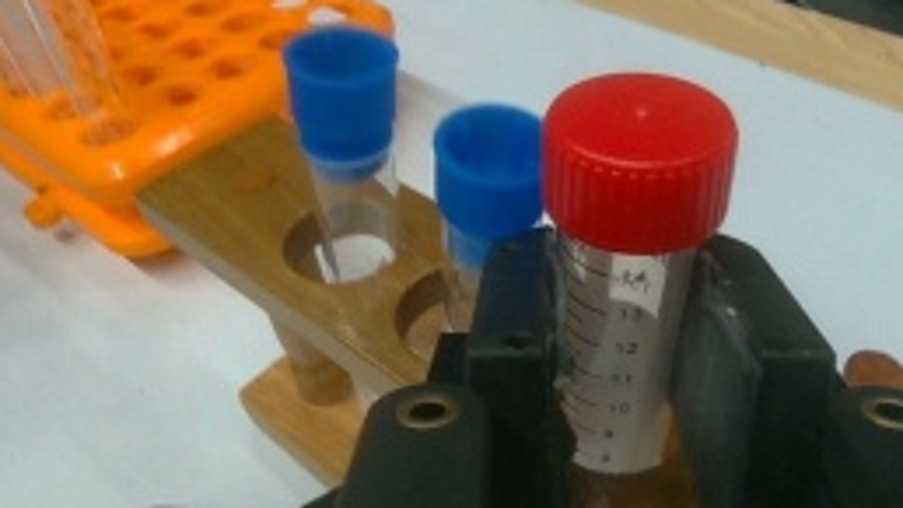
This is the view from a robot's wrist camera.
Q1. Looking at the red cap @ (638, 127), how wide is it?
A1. 0.017 m

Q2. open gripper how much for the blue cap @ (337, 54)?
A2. 0.014 m

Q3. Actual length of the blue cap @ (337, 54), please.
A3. 0.021 m

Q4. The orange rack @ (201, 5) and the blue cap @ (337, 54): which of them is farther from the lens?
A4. The orange rack

